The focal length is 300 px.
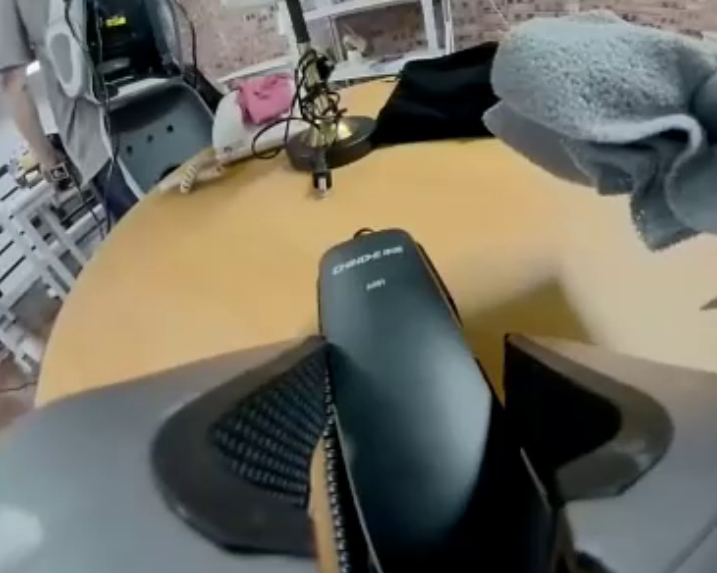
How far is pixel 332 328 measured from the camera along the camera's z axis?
0.114m

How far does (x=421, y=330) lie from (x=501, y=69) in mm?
95

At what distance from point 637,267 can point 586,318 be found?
5.9 cm

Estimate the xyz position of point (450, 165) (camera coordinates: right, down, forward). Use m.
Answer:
(0.096, -0.125, 0.281)

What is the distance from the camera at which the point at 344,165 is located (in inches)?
13.45

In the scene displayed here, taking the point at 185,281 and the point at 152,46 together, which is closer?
the point at 185,281

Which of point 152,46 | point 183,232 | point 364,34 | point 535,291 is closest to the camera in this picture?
point 535,291

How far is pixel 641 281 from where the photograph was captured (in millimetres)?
138

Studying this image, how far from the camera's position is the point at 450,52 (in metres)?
1.637

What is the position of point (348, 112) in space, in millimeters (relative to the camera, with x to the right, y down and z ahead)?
(-28, -324, 496)

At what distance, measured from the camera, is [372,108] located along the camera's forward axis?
483 mm

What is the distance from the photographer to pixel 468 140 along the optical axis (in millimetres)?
308

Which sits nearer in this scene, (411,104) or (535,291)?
(535,291)

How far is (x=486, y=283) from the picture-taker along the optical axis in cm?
18.1

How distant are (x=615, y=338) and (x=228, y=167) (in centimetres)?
52.0

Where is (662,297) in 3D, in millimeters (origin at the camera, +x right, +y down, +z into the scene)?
(179, 21, 127)

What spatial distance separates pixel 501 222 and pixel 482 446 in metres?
0.180

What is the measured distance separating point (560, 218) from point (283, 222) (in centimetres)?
25.4

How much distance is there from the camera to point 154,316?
0.251 m

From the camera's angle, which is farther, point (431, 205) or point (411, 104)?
point (411, 104)

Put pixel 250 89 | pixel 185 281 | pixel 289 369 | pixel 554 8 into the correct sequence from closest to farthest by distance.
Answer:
pixel 289 369 < pixel 185 281 < pixel 250 89 < pixel 554 8

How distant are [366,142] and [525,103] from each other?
29.9 centimetres

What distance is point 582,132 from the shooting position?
2.28 inches
